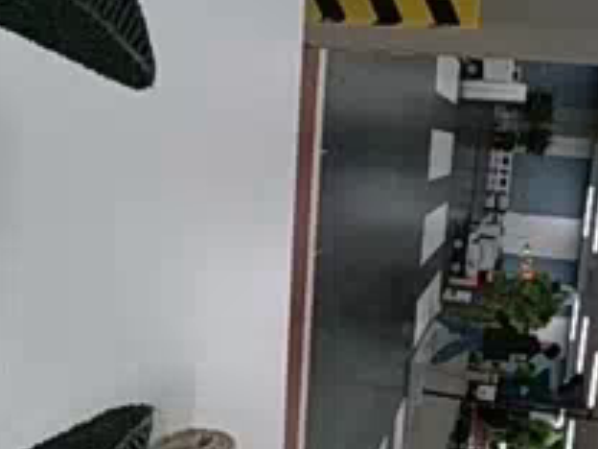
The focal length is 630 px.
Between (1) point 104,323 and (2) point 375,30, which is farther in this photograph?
(2) point 375,30

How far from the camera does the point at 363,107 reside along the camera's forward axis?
395.9 centimetres

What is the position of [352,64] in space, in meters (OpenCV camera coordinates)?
(0.316, -0.914, 3.600)

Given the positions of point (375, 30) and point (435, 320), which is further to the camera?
point (435, 320)

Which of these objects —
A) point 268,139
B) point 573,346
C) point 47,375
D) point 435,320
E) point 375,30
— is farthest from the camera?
point 573,346

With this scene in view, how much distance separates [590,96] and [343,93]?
34.903 ft

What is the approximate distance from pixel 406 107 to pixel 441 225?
2.941 meters

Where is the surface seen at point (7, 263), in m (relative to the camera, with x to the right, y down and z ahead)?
(-0.111, 0.015, 0.261)

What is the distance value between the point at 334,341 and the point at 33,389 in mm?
3670

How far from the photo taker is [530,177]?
13.029 meters

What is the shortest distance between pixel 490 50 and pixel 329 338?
2.003 meters

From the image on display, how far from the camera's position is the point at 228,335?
44.2 centimetres

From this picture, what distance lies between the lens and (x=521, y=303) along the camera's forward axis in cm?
877.3

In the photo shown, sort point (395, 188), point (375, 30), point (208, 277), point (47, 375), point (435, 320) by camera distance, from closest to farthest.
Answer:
1. point (47, 375)
2. point (208, 277)
3. point (375, 30)
4. point (395, 188)
5. point (435, 320)

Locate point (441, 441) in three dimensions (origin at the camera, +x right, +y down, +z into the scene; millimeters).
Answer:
(2206, 3374, 9340)

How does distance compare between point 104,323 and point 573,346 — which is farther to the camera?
point 573,346

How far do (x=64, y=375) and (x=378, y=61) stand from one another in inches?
159.72

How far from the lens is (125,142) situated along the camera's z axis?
0.320m

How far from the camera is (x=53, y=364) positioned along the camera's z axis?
0.288 metres

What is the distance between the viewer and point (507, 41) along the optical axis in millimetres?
2189

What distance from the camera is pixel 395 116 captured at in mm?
4793

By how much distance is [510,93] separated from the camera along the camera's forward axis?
8.417 metres

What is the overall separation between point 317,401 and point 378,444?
196.2 centimetres
